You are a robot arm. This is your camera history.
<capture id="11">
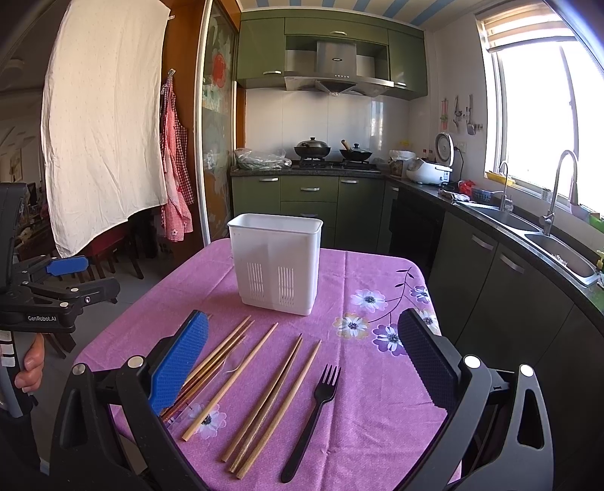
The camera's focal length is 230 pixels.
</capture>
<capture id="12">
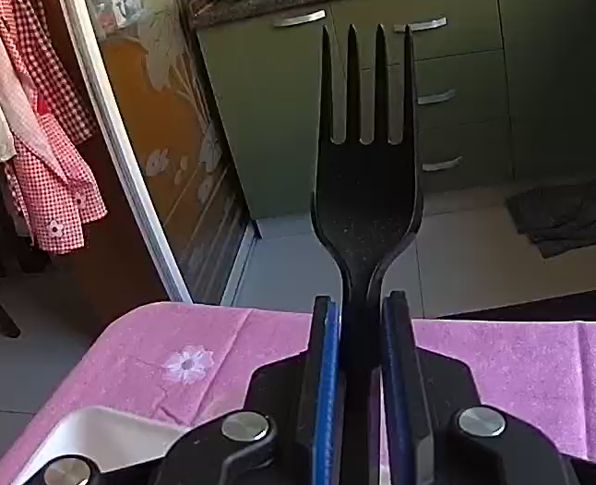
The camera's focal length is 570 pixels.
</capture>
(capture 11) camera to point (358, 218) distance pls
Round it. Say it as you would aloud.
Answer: one hundred ninety-four centimetres
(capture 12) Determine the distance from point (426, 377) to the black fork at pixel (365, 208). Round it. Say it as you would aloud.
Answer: five centimetres
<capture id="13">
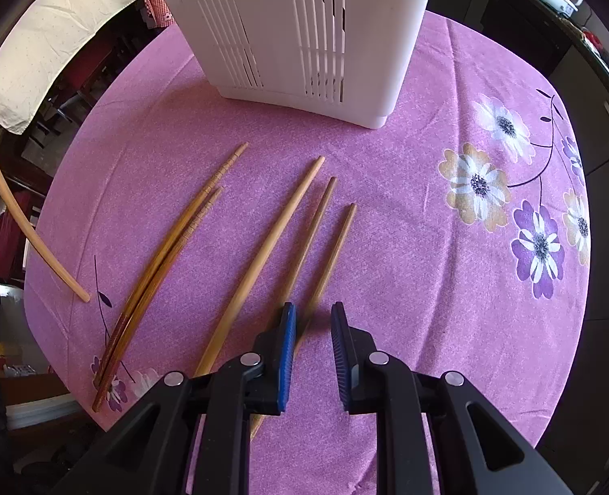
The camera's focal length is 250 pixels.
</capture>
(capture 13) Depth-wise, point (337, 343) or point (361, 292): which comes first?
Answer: point (337, 343)
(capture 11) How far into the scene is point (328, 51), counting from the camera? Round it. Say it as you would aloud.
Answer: one hundred fifty-one centimetres
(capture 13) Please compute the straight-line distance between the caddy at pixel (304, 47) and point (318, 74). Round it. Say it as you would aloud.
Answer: two centimetres
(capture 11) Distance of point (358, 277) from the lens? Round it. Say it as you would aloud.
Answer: fifty-one centimetres
